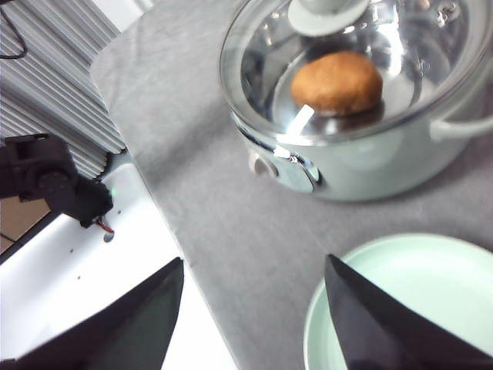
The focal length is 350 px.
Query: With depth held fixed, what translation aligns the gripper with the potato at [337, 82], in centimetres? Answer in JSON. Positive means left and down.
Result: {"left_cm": -8.2, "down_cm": -4.2}
